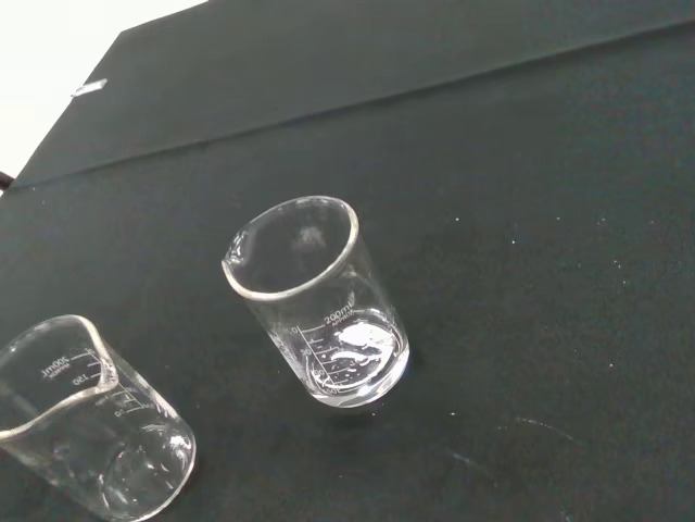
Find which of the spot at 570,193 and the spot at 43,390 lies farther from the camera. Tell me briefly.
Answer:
I'd go with the spot at 570,193.
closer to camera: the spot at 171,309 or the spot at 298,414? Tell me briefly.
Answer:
The spot at 298,414 sits closer.
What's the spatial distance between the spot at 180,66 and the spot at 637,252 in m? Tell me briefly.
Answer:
approx 0.566 meters
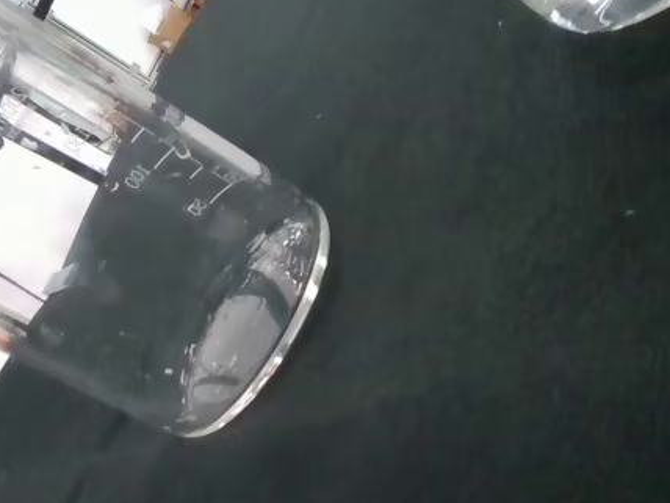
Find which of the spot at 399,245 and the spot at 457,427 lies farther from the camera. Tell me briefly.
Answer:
I'd go with the spot at 399,245.
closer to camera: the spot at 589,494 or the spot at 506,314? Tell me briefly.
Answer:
The spot at 589,494 sits closer.
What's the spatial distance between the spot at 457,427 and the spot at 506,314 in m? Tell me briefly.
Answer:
approx 0.019 meters
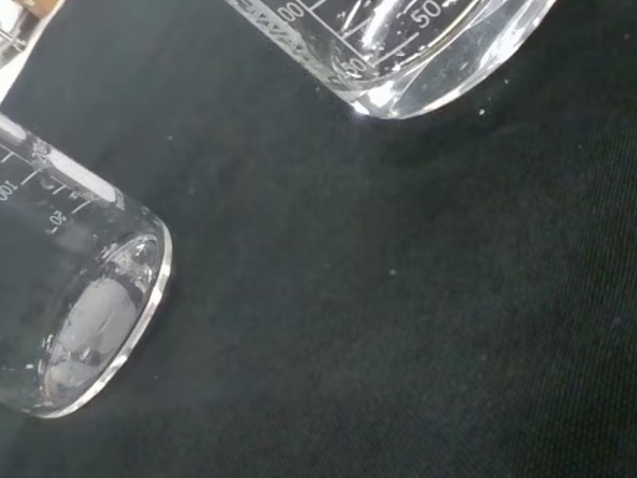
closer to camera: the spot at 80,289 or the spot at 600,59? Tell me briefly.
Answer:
The spot at 600,59 sits closer.
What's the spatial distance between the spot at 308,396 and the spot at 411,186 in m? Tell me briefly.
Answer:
approx 0.046 meters
